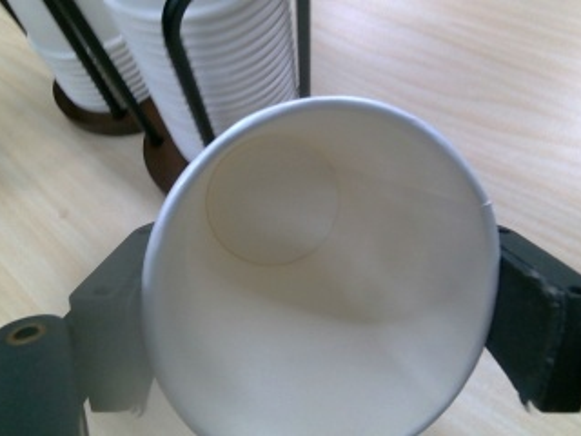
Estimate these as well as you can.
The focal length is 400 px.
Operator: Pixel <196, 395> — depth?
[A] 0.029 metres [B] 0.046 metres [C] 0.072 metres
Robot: C
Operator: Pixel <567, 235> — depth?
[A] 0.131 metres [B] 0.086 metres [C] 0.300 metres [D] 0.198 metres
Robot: D
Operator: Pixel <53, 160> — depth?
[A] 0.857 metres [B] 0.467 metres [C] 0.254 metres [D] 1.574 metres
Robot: C
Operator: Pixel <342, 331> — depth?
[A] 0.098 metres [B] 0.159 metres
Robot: A
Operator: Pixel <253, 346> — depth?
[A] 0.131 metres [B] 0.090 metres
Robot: B
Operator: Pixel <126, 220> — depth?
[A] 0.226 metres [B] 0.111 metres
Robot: A
